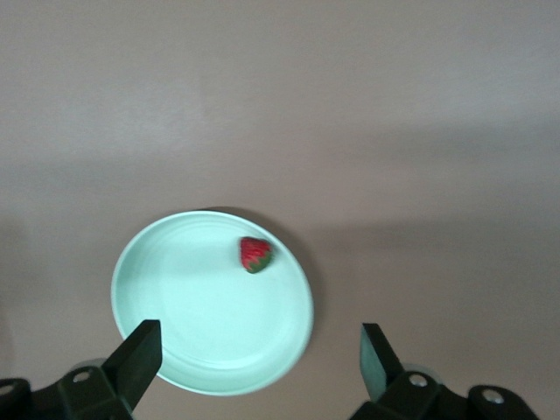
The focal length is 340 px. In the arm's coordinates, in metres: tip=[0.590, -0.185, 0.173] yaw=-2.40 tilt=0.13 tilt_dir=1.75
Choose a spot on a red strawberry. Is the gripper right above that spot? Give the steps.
Red strawberry: at (255, 249)
Going straight down, the gripper lands at: (282, 250)
Offset right in the image: about -0.025 m
Offset up in the image: about 0.000 m
Image right, in the arm's axes = (cos(yaw), sin(yaw)) = (cos(-2.40), sin(-2.40)) = (-0.737, -0.675)
Image up, in the arm's axes = (-sin(yaw), cos(yaw)) = (0.675, -0.737)
Move = offset right * image right + offset up * image up = -0.025 * (-0.737, -0.675) + 0.000 * (0.675, -0.737) = (0.018, 0.017) m
New position = tip + move = (0.590, -0.185) + (0.018, 0.017) = (0.608, -0.168) m
Distance to move = sqrt(0.018^2 + 0.017^2) = 0.025 m
Lined up (within 0.02 m)? 0.025 >= 0.02, so no
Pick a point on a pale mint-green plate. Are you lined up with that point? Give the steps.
Pale mint-green plate: at (236, 325)
Going straight down, the gripper lands at: (282, 250)
Offset right in the image: about -0.053 m
Offset up in the image: about -0.091 m
Image right, in the arm's axes = (cos(yaw), sin(yaw)) = (cos(-2.40), sin(-2.40)) = (-0.737, -0.675)
Image up, in the arm's axes = (-sin(yaw), cos(yaw)) = (0.675, -0.737)
Move = offset right * image right + offset up * image up = -0.053 * (-0.737, -0.675) + (-0.091) * (0.675, -0.737) = (-0.022, 0.103) m
New position = tip + move = (0.590, -0.185) + (-0.022, 0.103) = (0.568, -0.082) m
Distance to move = sqrt((-0.022)^2 + 0.103^2) = 0.105 m
Lined up (within 0.02 m)? 0.105 >= 0.02, so no
